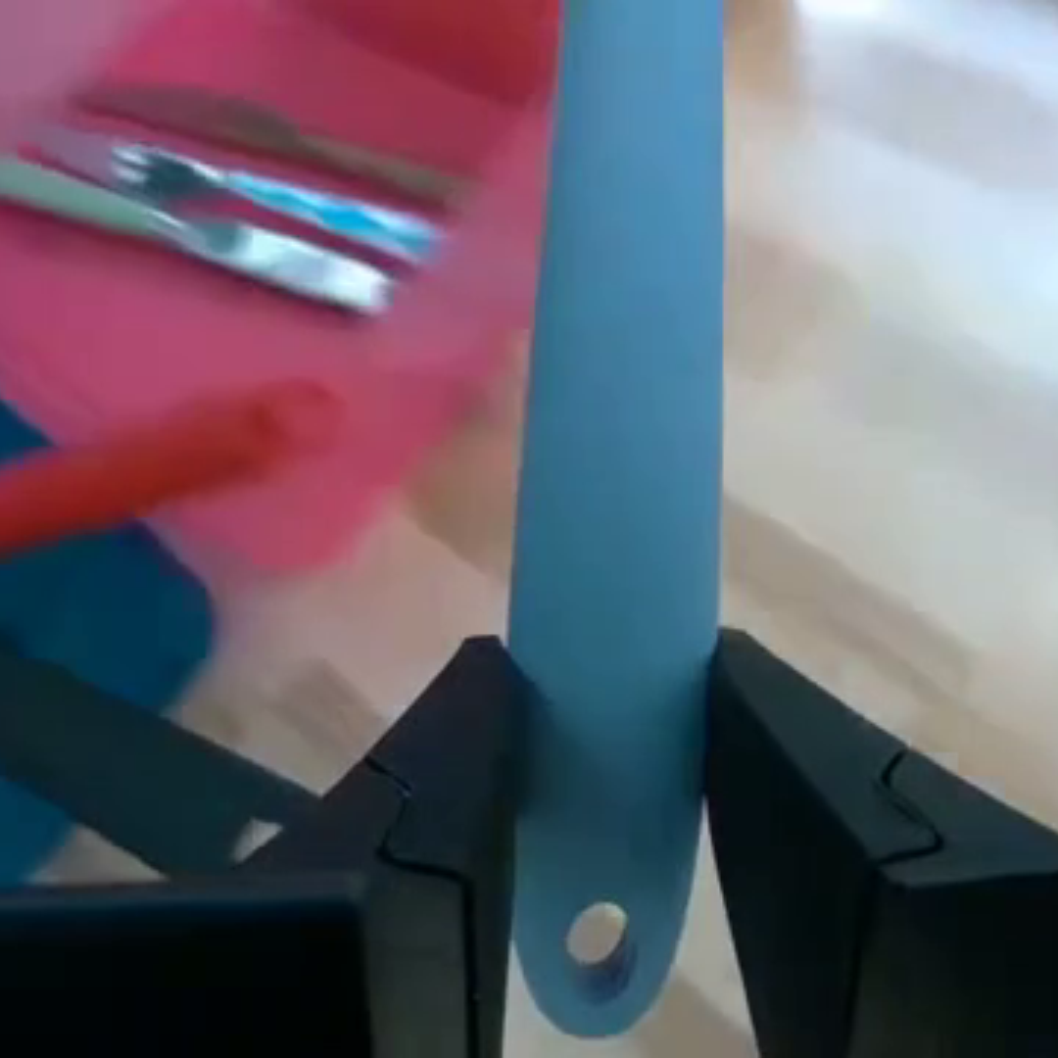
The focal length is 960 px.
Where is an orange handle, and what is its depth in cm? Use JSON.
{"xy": [60, 495], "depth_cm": 19.6}
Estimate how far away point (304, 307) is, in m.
0.306
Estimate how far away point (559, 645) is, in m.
0.095
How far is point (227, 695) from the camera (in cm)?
25.7
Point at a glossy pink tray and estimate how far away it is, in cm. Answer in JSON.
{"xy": [95, 324], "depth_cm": 32.3}
